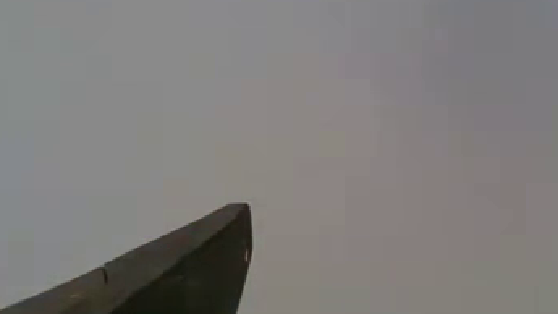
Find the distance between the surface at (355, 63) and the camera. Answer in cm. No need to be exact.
30
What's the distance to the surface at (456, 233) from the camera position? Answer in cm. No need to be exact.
25
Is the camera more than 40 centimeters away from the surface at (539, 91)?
nope
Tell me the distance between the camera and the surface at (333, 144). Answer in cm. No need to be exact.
28
